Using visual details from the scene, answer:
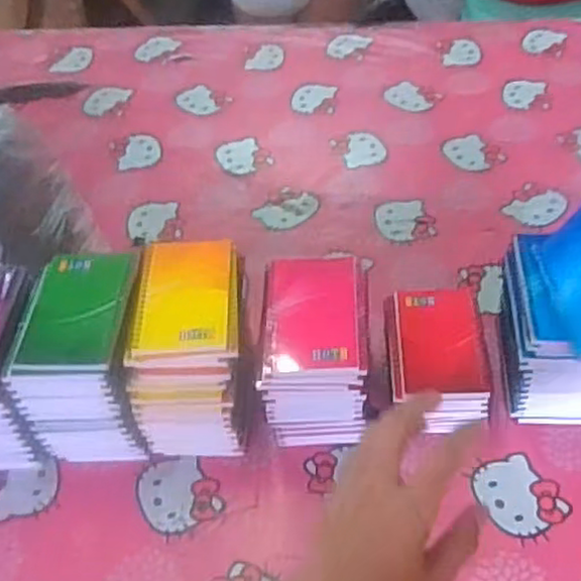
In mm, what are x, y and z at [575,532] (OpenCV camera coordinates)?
(255, 217, 599)

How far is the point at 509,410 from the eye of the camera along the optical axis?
68.6cm

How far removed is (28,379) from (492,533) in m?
0.429

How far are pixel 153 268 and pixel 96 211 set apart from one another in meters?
0.327

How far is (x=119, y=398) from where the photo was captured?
2.067 ft

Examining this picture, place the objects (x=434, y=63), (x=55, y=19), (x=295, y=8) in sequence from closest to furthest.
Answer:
(x=434, y=63), (x=295, y=8), (x=55, y=19)

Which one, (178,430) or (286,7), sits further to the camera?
(286,7)

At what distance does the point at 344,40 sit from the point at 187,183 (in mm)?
417

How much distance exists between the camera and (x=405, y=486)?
0.395 metres

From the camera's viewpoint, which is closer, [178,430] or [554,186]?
[178,430]

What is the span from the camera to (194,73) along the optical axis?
3.943 feet

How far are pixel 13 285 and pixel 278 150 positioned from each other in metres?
0.467

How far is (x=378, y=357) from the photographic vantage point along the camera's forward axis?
2.402 feet

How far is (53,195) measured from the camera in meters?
0.892

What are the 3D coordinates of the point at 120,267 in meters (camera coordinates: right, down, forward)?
(-0.157, -0.020, 0.670)

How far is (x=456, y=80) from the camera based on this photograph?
111.3 centimetres

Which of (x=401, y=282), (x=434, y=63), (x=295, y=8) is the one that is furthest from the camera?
(x=295, y=8)

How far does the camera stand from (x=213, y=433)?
0.657 metres

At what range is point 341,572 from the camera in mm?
374

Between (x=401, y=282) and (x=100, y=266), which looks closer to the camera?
(x=100, y=266)

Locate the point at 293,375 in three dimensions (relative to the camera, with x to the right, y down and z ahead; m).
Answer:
(0.002, 0.074, 0.604)

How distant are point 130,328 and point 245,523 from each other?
20.7 cm

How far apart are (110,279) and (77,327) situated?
2.51 inches
